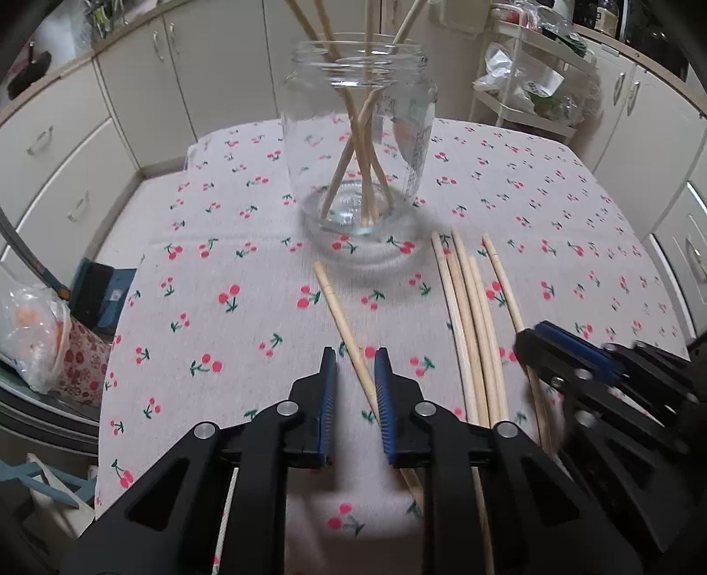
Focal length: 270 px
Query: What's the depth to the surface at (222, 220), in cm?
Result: Approximately 18 cm.
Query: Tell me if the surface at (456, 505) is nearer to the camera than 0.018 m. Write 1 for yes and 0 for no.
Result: 0
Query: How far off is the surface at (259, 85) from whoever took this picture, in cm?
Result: Looks like 74 cm.
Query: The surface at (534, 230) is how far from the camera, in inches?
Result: Somewhere near 7 in.
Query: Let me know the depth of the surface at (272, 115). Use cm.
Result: Roughly 86 cm.
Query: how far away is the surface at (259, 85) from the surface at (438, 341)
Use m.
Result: Around 1.04 m, point to point.
